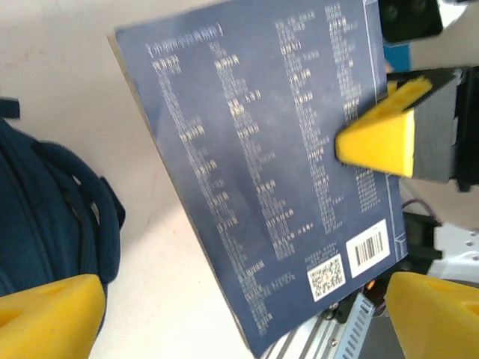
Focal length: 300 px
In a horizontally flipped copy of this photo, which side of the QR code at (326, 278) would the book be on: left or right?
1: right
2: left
1
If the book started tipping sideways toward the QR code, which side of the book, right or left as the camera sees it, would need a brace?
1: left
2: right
2
